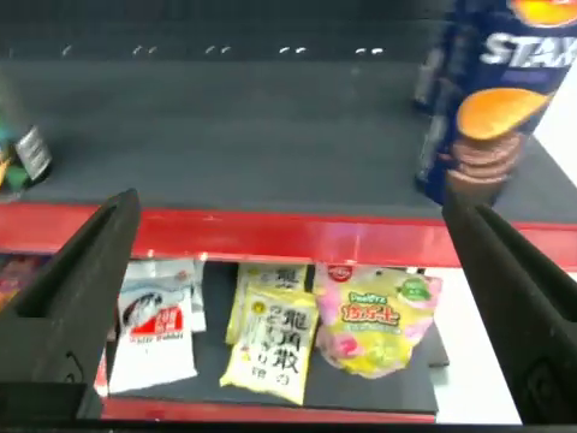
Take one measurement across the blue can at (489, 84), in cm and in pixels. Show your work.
Physical size ≈ 6.8 cm
Endpoints: (445, 60), (542, 113)
Apparent size = √((542 − 445)² + (113 − 60)²) = 111 px
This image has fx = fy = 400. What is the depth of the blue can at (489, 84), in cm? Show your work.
Depth = focal length × physical size / apparent size = 400 × 6.8 / 111 = 24.5 cm
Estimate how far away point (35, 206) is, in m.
0.324
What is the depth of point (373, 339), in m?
0.606
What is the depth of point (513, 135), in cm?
26.0
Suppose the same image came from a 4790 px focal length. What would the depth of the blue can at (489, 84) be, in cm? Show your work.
Depth = focal length × physical size / apparent size = 4790 × 6.8 / 111 = 293.4 cm
